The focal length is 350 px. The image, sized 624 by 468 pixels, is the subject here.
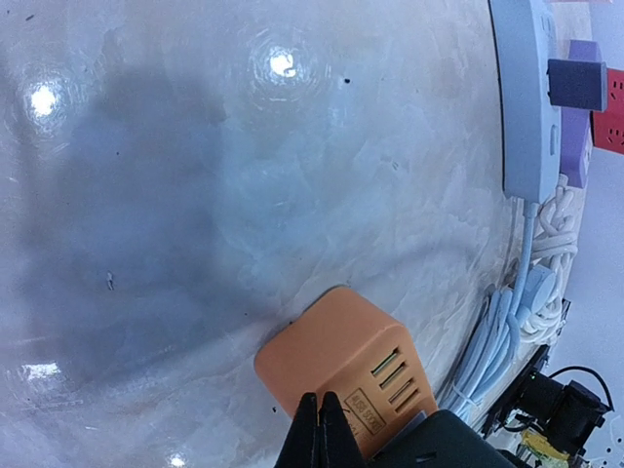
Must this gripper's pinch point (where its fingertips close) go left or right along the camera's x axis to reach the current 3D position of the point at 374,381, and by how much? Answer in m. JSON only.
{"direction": "right", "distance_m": 0.019}

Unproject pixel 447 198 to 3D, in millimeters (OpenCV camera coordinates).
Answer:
(66, -18, 160)

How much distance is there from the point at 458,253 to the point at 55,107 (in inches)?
7.51

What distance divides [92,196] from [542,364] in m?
0.628

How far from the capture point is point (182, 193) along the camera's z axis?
88 millimetres

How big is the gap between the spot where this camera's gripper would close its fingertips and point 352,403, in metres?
0.016

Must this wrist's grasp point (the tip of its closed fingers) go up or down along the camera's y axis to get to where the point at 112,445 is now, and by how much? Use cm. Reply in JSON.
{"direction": "down", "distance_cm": 2.4}

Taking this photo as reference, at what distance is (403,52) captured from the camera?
119mm

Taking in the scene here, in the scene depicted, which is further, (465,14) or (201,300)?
(465,14)

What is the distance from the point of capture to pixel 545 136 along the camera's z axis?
0.525 ft

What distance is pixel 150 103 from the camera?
3.01 inches

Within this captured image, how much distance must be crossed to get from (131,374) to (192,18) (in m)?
0.106

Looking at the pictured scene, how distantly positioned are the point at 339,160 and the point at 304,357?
6.7cm

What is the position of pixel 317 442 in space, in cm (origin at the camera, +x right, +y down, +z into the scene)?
(0.1, 5.0, 7.3)

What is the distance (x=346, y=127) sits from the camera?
114 mm

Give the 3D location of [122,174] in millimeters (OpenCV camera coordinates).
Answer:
(-48, -15, 77)

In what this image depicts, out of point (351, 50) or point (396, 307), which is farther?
point (396, 307)

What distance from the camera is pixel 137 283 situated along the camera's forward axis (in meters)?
0.087

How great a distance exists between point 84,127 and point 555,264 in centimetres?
30.1

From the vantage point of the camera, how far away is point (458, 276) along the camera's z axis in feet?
0.622

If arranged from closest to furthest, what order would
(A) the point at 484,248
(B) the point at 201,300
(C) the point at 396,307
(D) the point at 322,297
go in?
(B) the point at 201,300 → (D) the point at 322,297 → (C) the point at 396,307 → (A) the point at 484,248

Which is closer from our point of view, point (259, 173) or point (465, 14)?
point (259, 173)

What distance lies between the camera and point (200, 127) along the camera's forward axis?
3.38 inches

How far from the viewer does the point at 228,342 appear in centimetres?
11.0

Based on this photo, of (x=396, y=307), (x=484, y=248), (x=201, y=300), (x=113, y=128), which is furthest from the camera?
(x=484, y=248)

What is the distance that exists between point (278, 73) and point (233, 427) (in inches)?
5.12

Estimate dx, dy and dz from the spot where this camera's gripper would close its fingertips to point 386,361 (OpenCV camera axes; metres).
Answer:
(0.023, -0.009, 0.013)
